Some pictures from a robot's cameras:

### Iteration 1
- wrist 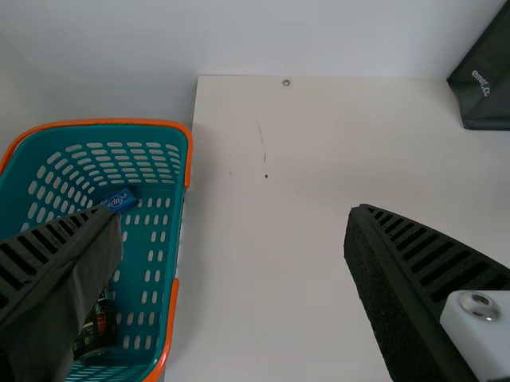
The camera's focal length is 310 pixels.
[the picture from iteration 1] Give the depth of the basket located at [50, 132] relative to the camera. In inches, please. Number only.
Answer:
19.0
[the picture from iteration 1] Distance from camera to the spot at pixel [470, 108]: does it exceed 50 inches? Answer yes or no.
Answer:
no

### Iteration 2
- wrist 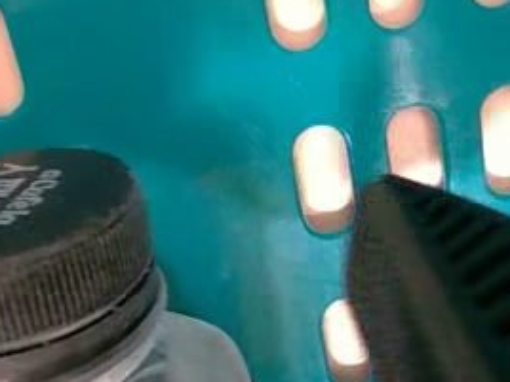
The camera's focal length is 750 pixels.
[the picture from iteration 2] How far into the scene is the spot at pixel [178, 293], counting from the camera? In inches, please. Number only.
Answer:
5.9
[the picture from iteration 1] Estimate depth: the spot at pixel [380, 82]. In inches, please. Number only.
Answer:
23.4
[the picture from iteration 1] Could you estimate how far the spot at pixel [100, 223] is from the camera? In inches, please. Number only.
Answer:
4.0
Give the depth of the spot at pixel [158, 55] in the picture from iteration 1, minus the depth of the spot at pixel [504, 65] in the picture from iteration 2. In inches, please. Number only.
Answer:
16.3
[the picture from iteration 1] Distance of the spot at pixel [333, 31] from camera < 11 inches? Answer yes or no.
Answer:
no
